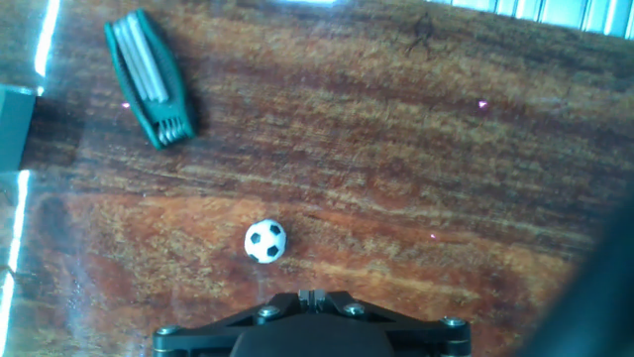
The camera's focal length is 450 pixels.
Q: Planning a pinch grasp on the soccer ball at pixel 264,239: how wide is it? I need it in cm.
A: 3.3
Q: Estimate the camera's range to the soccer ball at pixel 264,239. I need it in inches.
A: 14.3
